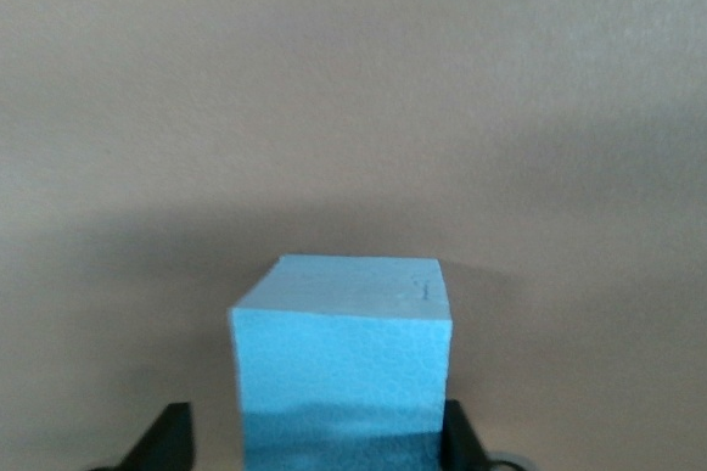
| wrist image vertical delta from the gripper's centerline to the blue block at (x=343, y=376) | 0.027m up. |
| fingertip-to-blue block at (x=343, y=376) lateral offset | 0.010m right. |
